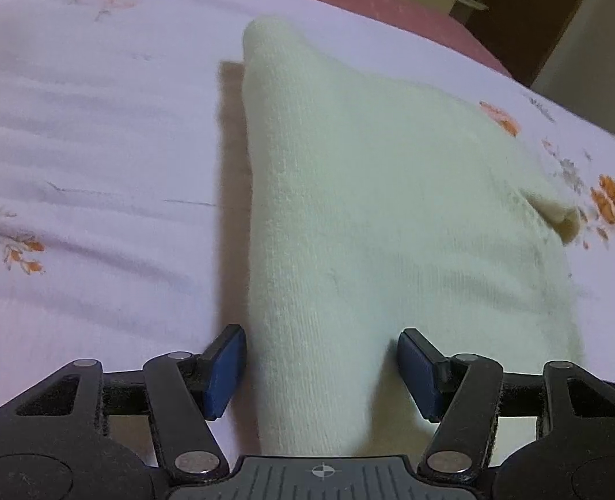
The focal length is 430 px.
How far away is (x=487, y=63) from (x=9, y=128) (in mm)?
1704

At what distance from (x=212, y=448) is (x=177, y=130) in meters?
0.168

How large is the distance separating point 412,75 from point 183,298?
0.303 metres

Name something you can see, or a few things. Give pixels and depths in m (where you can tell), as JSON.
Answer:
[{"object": "pale yellow-green knit garment", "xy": [382, 194]}, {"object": "floral bedspread", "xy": [36, 113], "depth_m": 0.172}]

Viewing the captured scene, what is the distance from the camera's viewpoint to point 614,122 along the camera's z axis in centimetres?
237.3

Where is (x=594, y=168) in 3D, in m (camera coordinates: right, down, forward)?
(0.319, -0.089, 0.396)

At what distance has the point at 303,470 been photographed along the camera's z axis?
63mm

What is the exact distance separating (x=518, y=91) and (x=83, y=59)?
0.463m

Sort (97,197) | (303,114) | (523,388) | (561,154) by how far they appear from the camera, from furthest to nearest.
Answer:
(561,154) > (303,114) > (97,197) > (523,388)

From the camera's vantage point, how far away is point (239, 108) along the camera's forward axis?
0.232 metres

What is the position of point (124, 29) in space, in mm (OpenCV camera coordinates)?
(-125, -146, 243)

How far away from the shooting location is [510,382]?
9.4cm

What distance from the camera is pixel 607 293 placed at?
261 mm

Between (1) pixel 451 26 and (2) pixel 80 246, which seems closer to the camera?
(2) pixel 80 246

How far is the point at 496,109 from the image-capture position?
378mm

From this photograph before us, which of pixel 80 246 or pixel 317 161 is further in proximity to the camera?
pixel 317 161

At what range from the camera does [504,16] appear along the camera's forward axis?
2.658m

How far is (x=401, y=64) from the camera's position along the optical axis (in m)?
0.362
